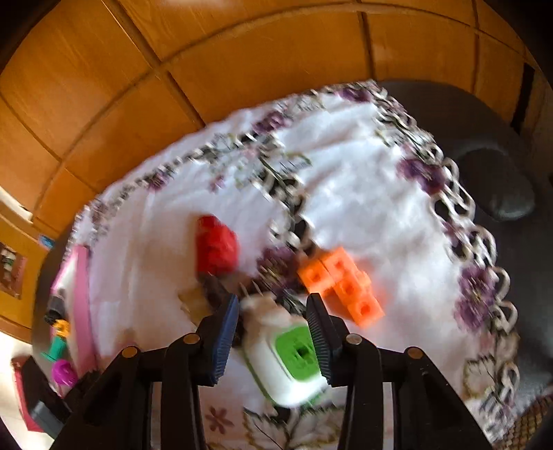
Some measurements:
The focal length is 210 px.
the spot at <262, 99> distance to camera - 36.0cm
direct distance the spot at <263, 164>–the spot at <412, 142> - 19.3cm
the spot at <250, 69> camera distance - 29.9cm
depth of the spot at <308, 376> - 10.5cm
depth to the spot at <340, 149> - 22.4cm
